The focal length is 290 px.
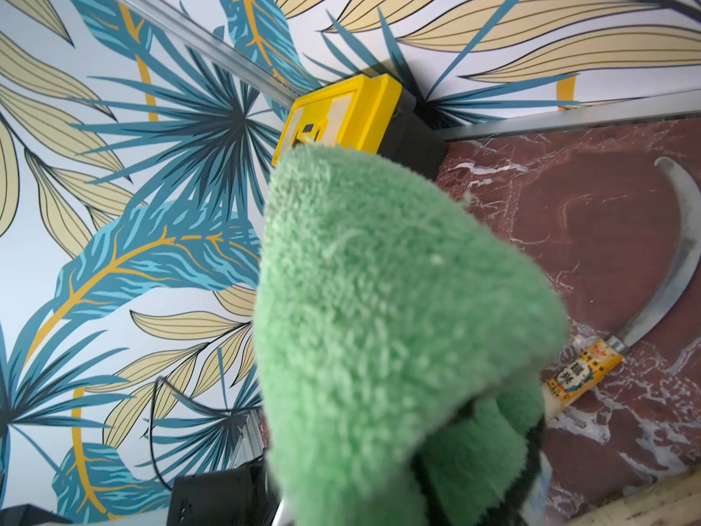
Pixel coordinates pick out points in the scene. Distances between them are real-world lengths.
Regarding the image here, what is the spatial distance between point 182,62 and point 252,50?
14.2cm

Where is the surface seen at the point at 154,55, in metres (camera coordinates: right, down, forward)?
(-0.368, -0.365, 0.575)

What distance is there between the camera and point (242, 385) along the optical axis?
2.677 ft

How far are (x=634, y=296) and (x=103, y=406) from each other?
92.6cm

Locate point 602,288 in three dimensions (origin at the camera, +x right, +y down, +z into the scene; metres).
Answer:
(0.239, 0.022, 0.266)

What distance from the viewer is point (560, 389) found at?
0.254 m

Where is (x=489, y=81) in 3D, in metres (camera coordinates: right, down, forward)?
(0.182, -0.221, 0.372)

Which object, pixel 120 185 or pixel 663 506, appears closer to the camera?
pixel 663 506

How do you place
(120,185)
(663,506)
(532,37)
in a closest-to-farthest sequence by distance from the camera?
(663,506)
(532,37)
(120,185)

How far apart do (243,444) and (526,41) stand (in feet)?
3.211

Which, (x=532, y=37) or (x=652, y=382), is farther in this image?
(x=532, y=37)

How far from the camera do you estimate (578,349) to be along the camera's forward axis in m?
0.269

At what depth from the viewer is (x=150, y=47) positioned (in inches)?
22.39

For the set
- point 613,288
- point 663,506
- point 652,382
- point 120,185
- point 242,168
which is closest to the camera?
point 663,506

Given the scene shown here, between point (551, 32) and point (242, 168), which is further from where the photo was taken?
point (242, 168)

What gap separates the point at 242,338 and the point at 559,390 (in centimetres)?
70.8

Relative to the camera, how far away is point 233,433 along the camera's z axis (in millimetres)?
838

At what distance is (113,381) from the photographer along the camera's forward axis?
2.197 feet

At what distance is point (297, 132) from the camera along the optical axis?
578 millimetres

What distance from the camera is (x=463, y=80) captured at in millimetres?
394

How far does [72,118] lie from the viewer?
54.3 centimetres

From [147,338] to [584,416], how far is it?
2.565 feet

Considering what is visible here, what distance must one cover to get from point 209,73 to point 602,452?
81.3 centimetres
